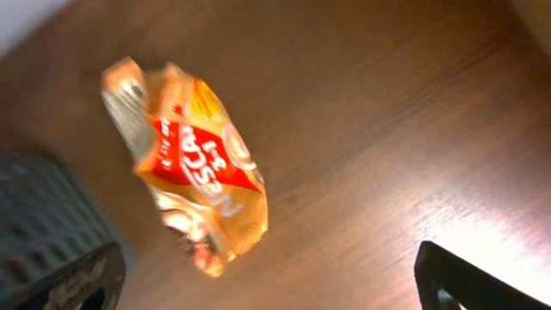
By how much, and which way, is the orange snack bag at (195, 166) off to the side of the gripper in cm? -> Left 7.3 centimetres.
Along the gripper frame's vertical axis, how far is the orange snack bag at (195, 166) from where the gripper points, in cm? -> Down 4.7 centimetres.
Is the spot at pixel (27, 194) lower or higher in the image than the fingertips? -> Higher.
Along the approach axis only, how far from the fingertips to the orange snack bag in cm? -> 15.9 centimetres.
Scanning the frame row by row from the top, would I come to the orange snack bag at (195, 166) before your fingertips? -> Yes.
